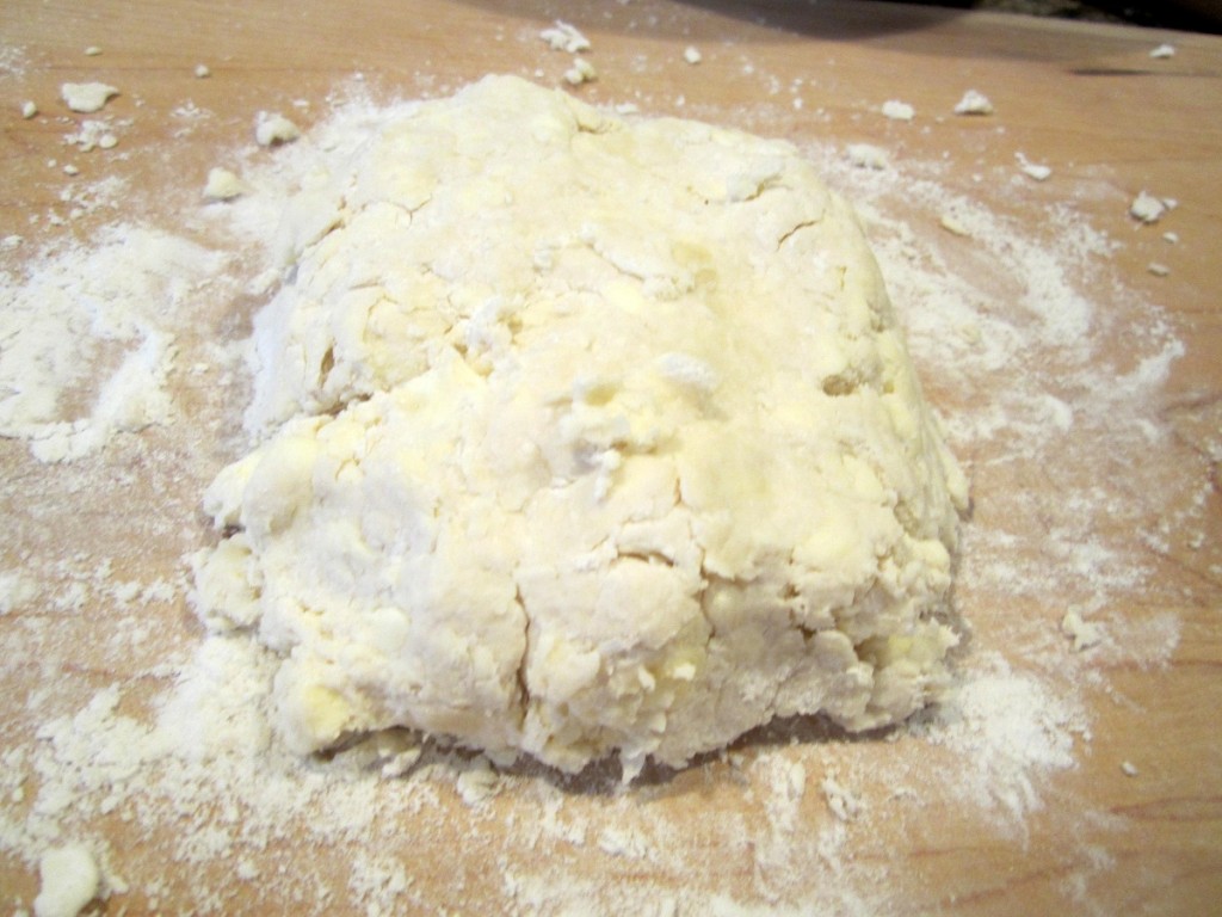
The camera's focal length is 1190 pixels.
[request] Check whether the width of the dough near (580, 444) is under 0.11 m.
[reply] No.
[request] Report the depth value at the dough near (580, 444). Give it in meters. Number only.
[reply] 0.241
